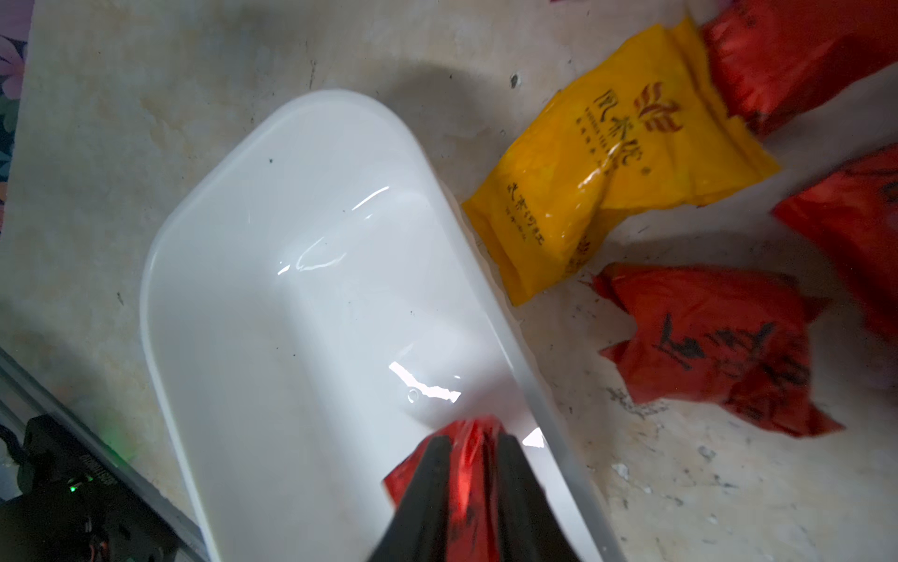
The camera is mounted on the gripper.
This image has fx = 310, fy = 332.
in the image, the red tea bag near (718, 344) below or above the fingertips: Above.
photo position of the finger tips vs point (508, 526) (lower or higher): Higher.
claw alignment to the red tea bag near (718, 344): 3.1 inches right and 1.1 inches up.
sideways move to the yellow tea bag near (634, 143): 2.3 inches right.
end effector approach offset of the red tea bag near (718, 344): 0.6 inches.
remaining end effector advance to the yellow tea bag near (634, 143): 1.9 inches.
